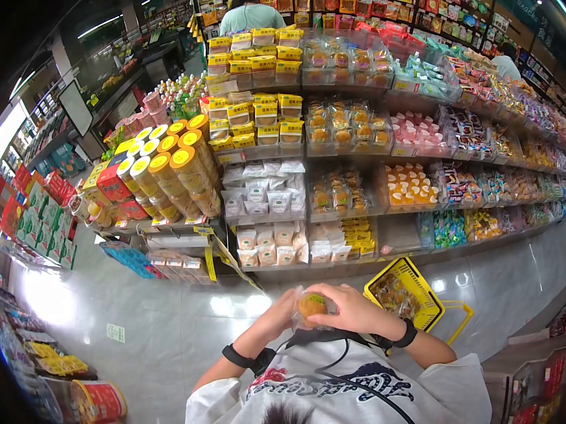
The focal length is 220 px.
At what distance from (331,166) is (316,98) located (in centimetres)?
29.0

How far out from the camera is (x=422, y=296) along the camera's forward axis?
0.921 meters

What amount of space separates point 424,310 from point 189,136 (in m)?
1.346

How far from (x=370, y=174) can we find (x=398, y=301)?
709mm

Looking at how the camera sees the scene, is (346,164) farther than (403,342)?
Yes

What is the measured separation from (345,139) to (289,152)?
18.9 centimetres

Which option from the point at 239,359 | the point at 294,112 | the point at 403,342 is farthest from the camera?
the point at 294,112

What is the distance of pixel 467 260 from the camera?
132.1 cm

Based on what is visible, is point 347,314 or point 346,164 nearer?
point 347,314

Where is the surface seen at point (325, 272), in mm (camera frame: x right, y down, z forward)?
(250, 357, 1238)

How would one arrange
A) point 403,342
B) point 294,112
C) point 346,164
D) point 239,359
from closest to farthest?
point 403,342 < point 239,359 < point 294,112 < point 346,164

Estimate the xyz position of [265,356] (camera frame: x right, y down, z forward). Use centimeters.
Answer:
(-4.3, 29.3, 37.3)

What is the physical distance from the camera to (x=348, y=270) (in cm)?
126.6

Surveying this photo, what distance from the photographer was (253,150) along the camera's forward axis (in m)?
0.678

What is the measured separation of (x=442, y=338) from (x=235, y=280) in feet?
5.115

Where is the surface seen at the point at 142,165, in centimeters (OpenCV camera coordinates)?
(-43.5, -14.4, 55.5)

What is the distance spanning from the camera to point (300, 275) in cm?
126.0

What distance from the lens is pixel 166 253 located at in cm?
96.1

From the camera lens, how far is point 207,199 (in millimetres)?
689

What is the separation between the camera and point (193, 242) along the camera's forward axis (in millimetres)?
910

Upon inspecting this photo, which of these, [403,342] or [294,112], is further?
[294,112]

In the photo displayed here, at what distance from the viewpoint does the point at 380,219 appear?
103.2cm

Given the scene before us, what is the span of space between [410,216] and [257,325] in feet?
3.097
